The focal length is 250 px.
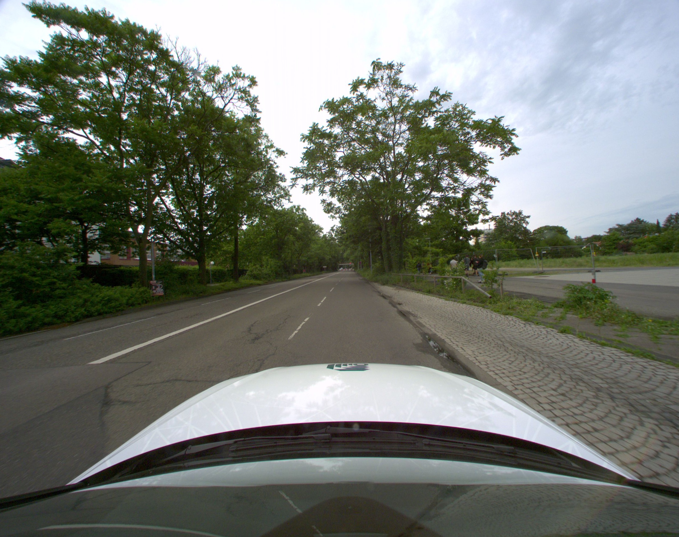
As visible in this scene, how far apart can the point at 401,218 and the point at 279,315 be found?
1570 cm

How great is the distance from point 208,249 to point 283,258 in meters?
21.4

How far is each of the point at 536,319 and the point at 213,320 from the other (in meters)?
8.52

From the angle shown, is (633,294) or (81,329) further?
(81,329)

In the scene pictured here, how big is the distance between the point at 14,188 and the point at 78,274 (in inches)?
384

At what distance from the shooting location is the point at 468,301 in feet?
28.5

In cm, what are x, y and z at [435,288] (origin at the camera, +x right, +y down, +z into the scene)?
(464, 107, 1289)

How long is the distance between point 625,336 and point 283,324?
6.85m

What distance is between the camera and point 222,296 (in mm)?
16886

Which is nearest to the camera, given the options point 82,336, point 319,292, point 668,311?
point 668,311

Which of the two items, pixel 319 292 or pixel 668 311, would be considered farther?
pixel 319 292

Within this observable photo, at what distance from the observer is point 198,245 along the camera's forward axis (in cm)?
2097

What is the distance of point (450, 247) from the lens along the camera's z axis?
1259 inches

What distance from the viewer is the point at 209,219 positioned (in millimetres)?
19066

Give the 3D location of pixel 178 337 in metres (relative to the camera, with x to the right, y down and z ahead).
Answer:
(-3.78, 1.58, 5.79)

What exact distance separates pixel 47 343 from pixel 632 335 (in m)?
12.5

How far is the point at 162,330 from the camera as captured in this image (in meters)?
6.69

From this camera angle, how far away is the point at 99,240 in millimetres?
21659

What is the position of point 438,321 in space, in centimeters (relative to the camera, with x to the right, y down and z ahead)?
(242, 138, 653)

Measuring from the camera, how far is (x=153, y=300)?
13936 millimetres

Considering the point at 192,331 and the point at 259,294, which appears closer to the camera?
the point at 192,331

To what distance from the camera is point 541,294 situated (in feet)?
28.9

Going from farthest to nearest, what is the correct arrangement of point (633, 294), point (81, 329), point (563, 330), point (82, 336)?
1. point (81, 329)
2. point (633, 294)
3. point (82, 336)
4. point (563, 330)
